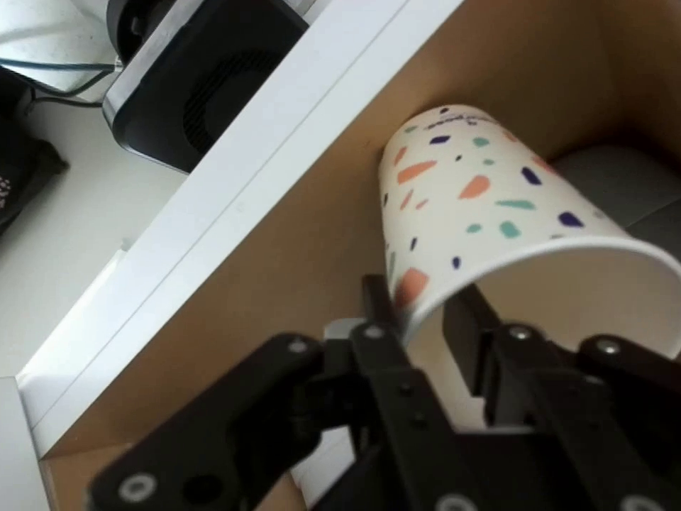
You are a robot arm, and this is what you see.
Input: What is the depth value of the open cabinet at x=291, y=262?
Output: 0.280 m
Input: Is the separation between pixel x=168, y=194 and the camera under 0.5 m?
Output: No
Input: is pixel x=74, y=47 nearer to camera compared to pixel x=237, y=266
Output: No
